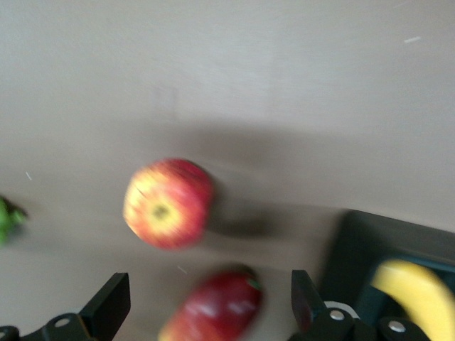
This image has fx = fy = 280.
Query: Locate the banana relative to the gripper fingertips. Express the answer as x, y, z in centimetres on the camera axes x right, y down, z forward.
Result: [18.2, 4.8, 7.6]
Query: what's the x/y/z offset of the apple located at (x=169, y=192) from the fingertips in centimetres? camera axes: x right, y down, z forward
Result: [-3.5, -4.8, 4.6]
